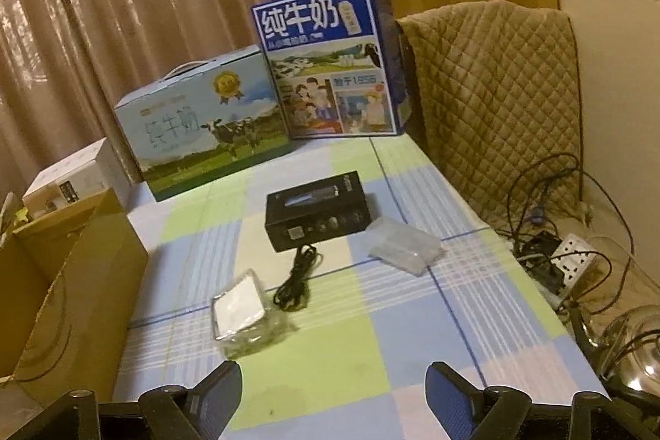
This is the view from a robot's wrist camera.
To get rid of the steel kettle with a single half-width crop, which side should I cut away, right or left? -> Right
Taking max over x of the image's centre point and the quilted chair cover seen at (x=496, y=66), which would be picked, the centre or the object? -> The object
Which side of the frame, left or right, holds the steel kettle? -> Right
